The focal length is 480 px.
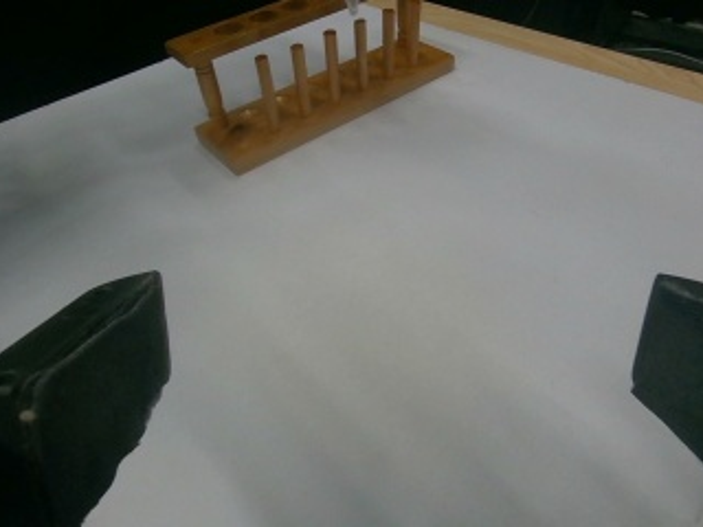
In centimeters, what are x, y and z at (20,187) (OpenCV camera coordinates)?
(-26.2, -6.0, 37.6)

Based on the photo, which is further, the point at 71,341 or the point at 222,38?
the point at 222,38

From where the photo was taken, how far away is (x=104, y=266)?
0.307 m

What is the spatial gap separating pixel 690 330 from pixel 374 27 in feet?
1.805

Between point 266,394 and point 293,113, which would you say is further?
point 293,113

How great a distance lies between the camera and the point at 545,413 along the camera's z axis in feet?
0.725

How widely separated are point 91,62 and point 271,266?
81.0 centimetres

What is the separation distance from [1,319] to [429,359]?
9.89 inches

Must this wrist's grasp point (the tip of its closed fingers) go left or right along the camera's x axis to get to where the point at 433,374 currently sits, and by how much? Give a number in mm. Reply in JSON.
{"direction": "right", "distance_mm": 33}

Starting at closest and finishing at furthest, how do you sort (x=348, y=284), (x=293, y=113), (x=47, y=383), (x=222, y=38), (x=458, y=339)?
1. (x=47, y=383)
2. (x=458, y=339)
3. (x=348, y=284)
4. (x=222, y=38)
5. (x=293, y=113)

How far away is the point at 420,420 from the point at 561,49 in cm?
46.3

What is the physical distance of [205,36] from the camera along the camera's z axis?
34.0 centimetres

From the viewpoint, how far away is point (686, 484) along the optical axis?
196mm

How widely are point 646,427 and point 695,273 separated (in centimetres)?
10.9

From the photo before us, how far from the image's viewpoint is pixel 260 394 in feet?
0.780

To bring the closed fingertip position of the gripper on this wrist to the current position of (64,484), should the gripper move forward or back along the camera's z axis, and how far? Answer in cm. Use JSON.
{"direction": "back", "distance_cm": 5.2}

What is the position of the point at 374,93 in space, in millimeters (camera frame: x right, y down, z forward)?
(20, -146, 409)

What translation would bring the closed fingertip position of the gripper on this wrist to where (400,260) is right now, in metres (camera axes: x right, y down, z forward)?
(0.022, -0.008, 0.182)

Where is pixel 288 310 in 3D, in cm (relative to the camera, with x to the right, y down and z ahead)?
(-3.6, 2.7, 27.3)

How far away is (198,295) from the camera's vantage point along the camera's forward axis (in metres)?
0.285

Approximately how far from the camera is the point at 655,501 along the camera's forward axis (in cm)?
19.2

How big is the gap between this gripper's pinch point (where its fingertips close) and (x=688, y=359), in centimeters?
5.9

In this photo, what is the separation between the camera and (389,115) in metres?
0.410

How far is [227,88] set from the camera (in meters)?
0.464

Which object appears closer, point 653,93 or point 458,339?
point 458,339

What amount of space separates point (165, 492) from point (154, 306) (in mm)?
163

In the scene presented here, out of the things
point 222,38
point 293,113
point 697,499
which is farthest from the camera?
point 293,113
